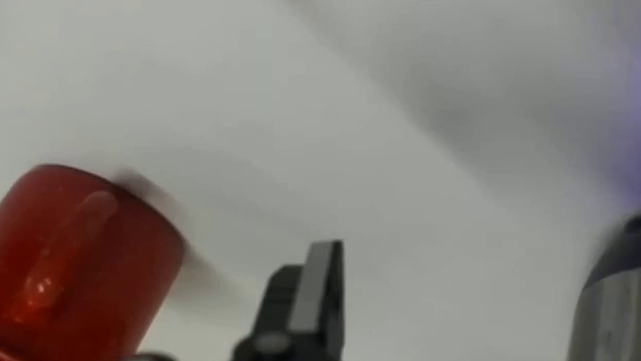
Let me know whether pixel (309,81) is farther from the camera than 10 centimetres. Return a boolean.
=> true
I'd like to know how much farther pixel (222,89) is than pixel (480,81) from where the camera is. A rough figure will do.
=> 5 centimetres
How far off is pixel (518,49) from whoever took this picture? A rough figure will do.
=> 18 centimetres
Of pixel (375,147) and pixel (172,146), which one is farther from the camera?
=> pixel (172,146)
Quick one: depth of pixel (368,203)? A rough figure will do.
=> 26 centimetres
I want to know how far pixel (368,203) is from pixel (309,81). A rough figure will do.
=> 6 centimetres
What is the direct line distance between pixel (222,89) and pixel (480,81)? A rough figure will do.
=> 9 centimetres
